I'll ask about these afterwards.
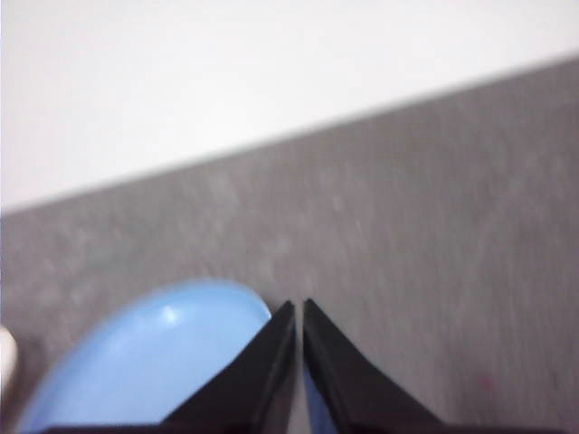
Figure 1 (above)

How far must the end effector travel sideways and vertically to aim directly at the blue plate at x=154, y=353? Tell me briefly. 12.3 cm left and 16.6 cm down should do it.
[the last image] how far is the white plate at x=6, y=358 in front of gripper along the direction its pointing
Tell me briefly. Approx. 20.7 cm.
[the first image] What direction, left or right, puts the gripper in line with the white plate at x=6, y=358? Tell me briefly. I'd say left.
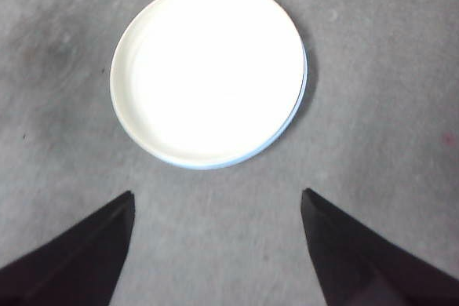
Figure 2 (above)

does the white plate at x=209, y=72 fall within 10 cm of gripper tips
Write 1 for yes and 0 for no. 0
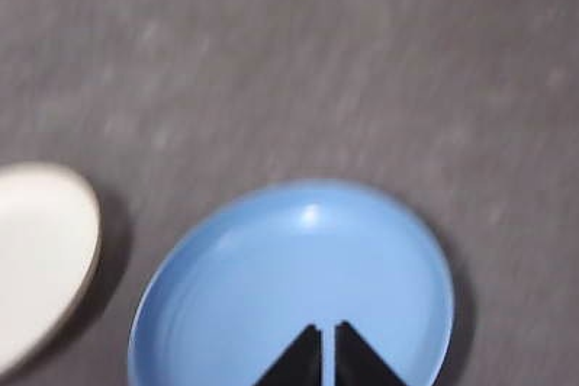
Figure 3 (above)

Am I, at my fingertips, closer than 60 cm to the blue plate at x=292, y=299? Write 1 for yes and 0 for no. 1
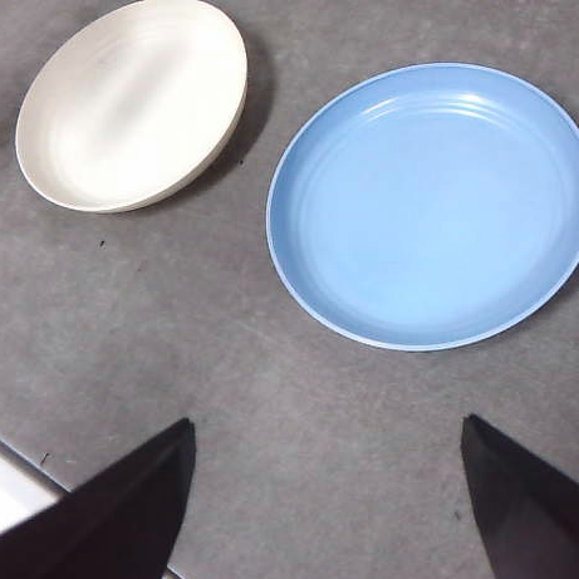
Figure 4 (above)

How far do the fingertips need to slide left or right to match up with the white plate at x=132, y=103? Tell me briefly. Roughly 16.1 cm left.
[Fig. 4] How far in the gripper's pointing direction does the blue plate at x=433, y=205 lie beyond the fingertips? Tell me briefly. Estimated 26.2 cm.
